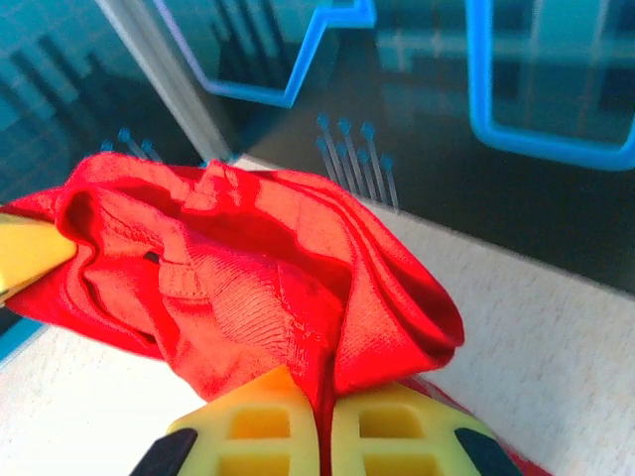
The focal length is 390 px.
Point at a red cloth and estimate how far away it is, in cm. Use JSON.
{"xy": [274, 272], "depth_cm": 8.8}
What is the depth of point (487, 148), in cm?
35.1
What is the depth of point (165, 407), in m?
0.443
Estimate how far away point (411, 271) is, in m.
0.085
